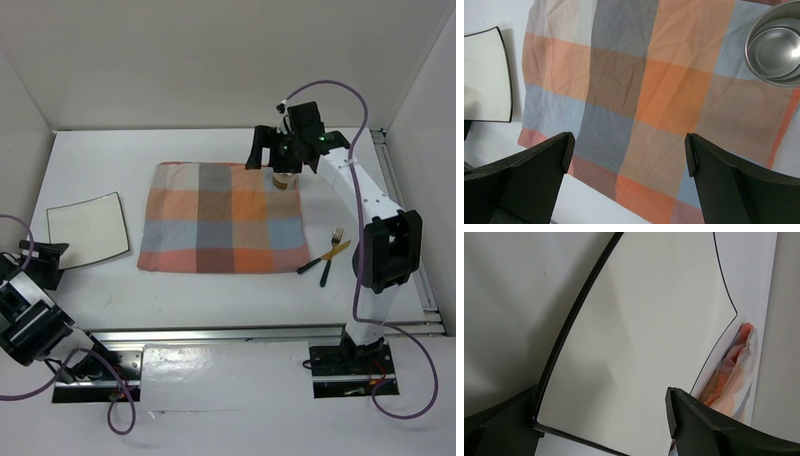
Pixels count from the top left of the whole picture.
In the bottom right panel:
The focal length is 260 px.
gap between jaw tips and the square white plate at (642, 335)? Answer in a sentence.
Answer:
The separation between the fingertips and the square white plate at (642, 335) measures 3.3 in.
